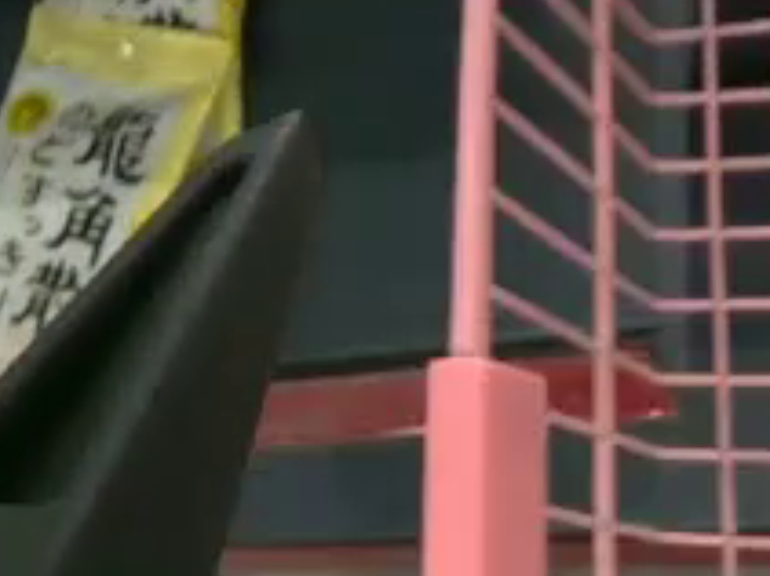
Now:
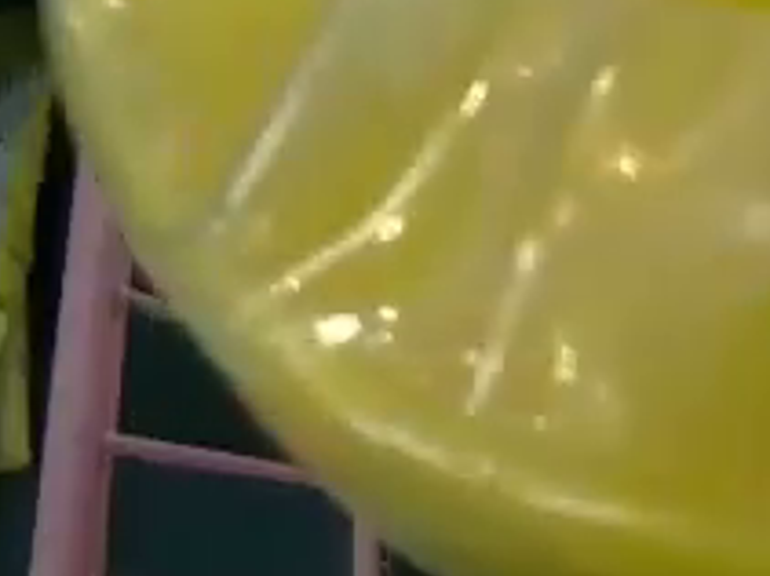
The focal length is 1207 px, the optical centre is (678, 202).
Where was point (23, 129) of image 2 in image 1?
out of view
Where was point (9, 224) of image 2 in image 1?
out of view
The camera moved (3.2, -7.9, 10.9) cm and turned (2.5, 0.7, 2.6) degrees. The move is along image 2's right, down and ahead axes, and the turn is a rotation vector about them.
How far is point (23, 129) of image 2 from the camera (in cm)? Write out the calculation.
Same point in image 1: out of view, so can't triangulate
Depth by eye ~ 46.1 cm
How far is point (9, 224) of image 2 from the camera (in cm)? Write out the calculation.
Same point in image 1: out of view, so can't triangulate
Depth by eye ~ 44.8 cm
